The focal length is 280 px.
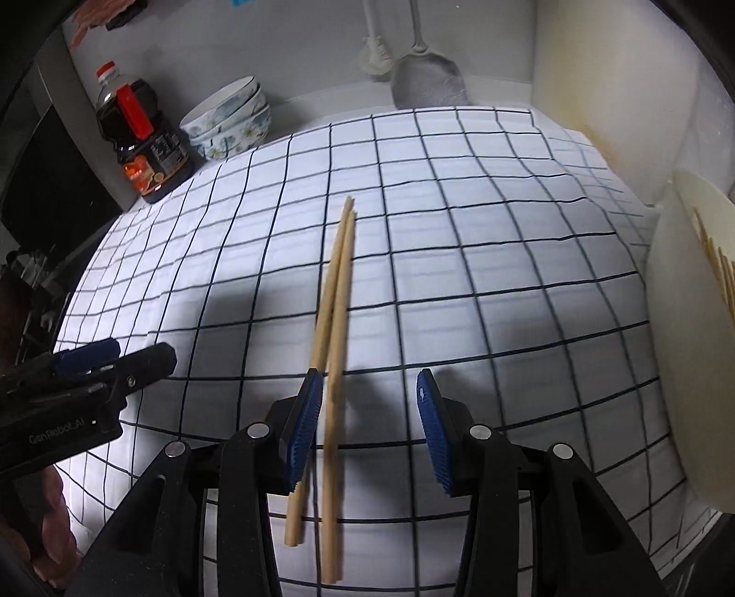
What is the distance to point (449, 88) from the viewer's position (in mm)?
243

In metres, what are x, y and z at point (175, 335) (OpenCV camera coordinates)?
(-0.148, 0.017, 0.179)

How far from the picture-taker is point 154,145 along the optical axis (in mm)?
252

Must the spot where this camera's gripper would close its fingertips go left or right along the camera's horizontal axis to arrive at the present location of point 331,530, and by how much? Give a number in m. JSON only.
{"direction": "left", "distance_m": 0.018}

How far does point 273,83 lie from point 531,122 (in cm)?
35.4

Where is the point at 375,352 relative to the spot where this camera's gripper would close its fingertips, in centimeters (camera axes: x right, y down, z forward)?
(0.3, -1.6, 2.0)

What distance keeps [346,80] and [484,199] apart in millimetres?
297

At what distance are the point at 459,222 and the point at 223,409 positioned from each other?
19.9 centimetres

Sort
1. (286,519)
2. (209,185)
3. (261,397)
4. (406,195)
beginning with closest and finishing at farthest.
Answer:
(286,519)
(261,397)
(406,195)
(209,185)

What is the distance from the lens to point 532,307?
0.146 metres

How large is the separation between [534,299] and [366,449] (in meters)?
0.127

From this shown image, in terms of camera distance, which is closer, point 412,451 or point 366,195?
point 412,451

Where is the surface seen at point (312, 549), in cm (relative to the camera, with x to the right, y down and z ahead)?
(-2.8, 11.5, 10.0)

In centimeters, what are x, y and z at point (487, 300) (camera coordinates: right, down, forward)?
(6.9, -0.7, 15.4)

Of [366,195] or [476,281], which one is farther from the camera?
[366,195]

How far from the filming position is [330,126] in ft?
0.867

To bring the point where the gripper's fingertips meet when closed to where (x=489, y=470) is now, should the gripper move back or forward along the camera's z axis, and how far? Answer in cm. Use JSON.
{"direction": "back", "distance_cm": 6.9}

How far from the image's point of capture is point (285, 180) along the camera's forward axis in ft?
0.825

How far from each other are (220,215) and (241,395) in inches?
7.47

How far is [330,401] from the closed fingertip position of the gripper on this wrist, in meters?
0.023

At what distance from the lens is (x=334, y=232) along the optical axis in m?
0.201

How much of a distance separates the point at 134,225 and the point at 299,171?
277 mm

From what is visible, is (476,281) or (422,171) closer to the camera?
(476,281)

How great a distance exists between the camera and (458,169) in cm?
21.9

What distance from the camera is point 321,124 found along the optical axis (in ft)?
1.089

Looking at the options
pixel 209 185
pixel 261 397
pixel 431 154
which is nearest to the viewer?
pixel 261 397

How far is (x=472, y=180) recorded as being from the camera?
20.9 centimetres
